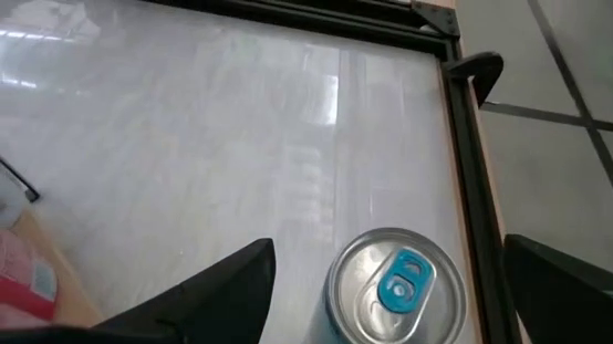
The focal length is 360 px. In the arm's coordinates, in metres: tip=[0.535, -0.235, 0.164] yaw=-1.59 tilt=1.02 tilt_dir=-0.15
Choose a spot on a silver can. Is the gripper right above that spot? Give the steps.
Silver can: at (392, 310)
Going straight down, the gripper lands at: (366, 296)
Offset right in the picture ≈ 0.009 m
Offset up in the picture ≈ -0.005 m
Picture right, in the arm's axes = (cos(yaw), sin(yaw)) = (cos(-1.59), sin(-1.59)) = (-0.019, -1.000)
Picture up, in the arm's axes = (-sin(yaw), cos(yaw)) = (1.000, -0.019)
Move = offset right * picture right + offset up * picture up = 0.009 * (-0.019, -1.000) + (-0.005) * (1.000, -0.019) = (-0.005, -0.009) m
Target = tip + move = (0.535, -0.235) + (-0.005, -0.009) = (0.530, -0.244) m
Length of the move = sqrt((-0.005)^2 + (-0.009)^2) = 0.010 m
Lined up (within 0.02 m)? 0.010 < 0.02, so yes
